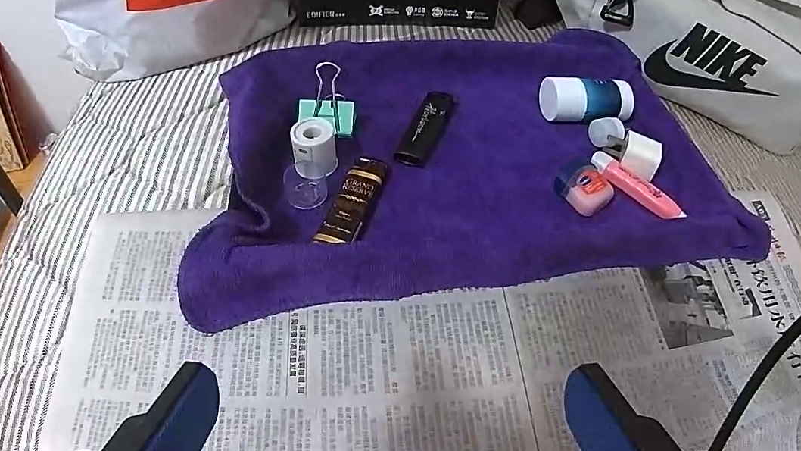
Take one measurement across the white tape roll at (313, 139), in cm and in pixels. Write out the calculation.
Physical size ≈ 3.9 cm
Opposite edges: (310, 118), (317, 177)
Size in pixels = sqrt((317 - 310)^2 + (177 - 118)^2) = 59 px
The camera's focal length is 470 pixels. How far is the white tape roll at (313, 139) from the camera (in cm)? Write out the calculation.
Distance from the camera = focal length * physical size / size in pixels = 470 * 3.9 / 59 = 31.1 cm
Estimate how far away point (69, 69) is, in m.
0.527
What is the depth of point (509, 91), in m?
0.373
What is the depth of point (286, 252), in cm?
23.3
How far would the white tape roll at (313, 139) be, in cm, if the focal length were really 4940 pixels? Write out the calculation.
Distance from the camera = focal length * physical size / size in pixels = 4940 * 3.9 / 59 = 326.5 cm
